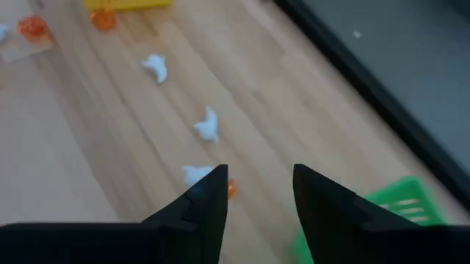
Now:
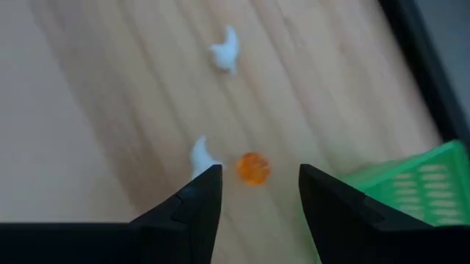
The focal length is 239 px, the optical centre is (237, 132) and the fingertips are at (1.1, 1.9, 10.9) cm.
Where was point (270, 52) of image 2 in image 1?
[245, 120]
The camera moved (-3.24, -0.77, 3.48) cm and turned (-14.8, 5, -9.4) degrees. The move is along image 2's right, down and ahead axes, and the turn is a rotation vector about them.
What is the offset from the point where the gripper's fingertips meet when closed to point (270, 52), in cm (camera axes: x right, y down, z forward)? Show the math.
Match in image 1: (245, 120)
Lens distortion: small
With the camera's turn undone = (245, 120) rotated by (14.8, -5, 9.4) degrees = (231, 56)
Shift in x = 231 - 270 = -39 px
Pixels from centre = 231 - 237 = -6 px
Depth = (focal length · move right - pixels from centre · move ahead) / shift = (239 · (-3.24) - (-6) · 3.48) / (-39) = (-774.36 - (-20.88)) / (-39) = -753.48 / (-39) = 19.3 cm
Right of the camera = (x - centre x) · depth / focal length = (270 - 237) · 19.3 / 239 = 2.7 cm
Down from the camera = (y - centre y) · depth / focal length = (52 - 132) · 19.3 / 239 = -6.5 cm
From the fingertips = (right, down, depth) - fingertips = (2.7, -6.5, 19.3) - (1.1, 1.9, 10.9) = (1.6, -8.4, 8.4) cm
Would the fingertips close on that exact spot? no
